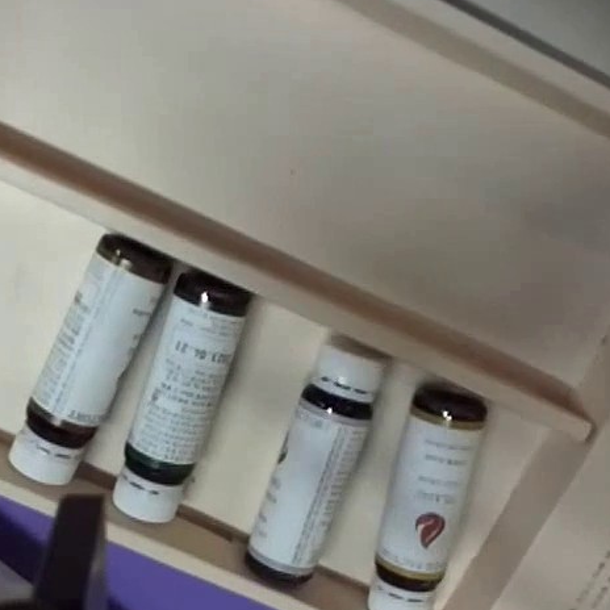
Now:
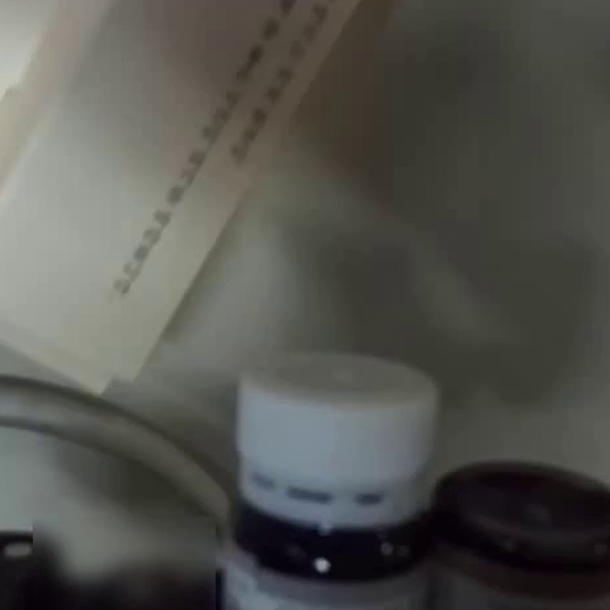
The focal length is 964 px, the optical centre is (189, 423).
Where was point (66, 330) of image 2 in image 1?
out of view
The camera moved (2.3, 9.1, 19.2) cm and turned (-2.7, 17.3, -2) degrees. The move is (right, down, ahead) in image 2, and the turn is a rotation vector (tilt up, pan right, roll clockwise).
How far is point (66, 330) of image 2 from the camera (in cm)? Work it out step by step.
Same point in image 1: out of view, so can't triangulate
Depth ≈ 15.8 cm
